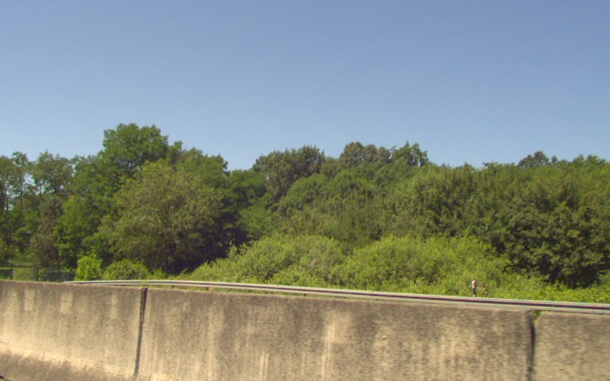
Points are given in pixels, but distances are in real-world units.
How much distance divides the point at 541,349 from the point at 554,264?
36.7 m

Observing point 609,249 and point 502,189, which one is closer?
point 609,249

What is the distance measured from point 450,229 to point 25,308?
4200cm

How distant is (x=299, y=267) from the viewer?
110 ft

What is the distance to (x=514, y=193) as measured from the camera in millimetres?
41197

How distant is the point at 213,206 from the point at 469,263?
3403 cm

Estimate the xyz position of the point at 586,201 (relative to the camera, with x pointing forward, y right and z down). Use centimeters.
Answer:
(3892, 1676, 77)

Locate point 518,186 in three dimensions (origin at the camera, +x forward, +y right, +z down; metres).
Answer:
(40.06, 13.24, -0.10)

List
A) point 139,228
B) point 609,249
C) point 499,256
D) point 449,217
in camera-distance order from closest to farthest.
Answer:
point 609,249
point 499,256
point 449,217
point 139,228

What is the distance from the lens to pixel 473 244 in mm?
37074

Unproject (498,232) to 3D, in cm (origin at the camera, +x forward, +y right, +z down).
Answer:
(3909, 1184, 264)

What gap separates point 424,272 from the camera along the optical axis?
1304 inches

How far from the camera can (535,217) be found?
127ft

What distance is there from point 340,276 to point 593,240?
52.1 ft

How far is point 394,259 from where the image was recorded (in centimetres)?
3403

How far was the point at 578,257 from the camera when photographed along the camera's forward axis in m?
37.5

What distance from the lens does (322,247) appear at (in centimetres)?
3513

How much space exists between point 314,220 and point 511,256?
19375 millimetres

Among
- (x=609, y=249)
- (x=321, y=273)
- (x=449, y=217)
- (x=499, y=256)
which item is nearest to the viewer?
(x=321, y=273)

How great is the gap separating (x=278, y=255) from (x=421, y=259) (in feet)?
26.0

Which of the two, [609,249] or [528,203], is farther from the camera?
[528,203]

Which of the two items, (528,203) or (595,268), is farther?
(528,203)

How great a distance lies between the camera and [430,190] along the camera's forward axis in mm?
47597
